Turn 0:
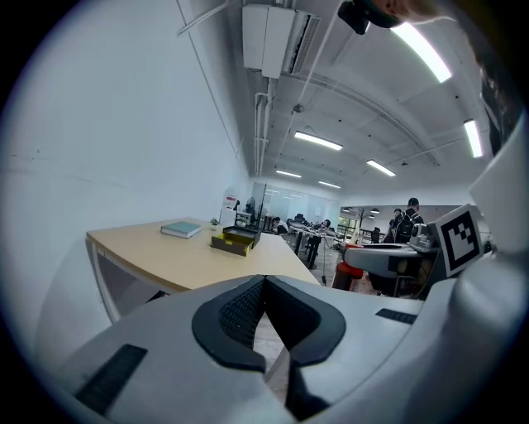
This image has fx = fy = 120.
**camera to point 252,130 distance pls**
Around 4.17 m.

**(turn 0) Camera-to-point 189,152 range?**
1.08 m from the camera.

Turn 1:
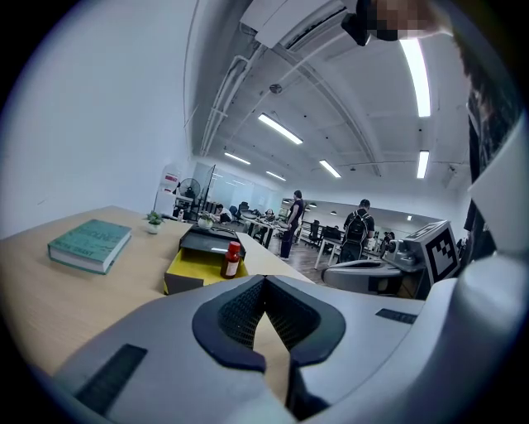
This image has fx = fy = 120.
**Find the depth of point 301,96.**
It's about 2.24 m away.

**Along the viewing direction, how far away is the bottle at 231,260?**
0.32 m from the camera.

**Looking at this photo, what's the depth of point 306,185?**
I'd say 5.85 m.

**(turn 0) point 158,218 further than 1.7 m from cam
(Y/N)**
N.

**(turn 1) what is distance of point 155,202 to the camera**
Roughly 1.65 m from the viewpoint.

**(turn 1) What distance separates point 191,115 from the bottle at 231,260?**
Close to 3.15 m.

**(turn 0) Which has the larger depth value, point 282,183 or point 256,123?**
The more distant is point 282,183.

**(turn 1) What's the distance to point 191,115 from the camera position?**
Approximately 2.06 m.

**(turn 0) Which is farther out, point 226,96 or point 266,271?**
Looks like point 226,96.

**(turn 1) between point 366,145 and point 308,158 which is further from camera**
Point 308,158 is further.

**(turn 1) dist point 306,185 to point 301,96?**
It's about 4.06 m.

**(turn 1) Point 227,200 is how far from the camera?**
Approximately 5.10 m.

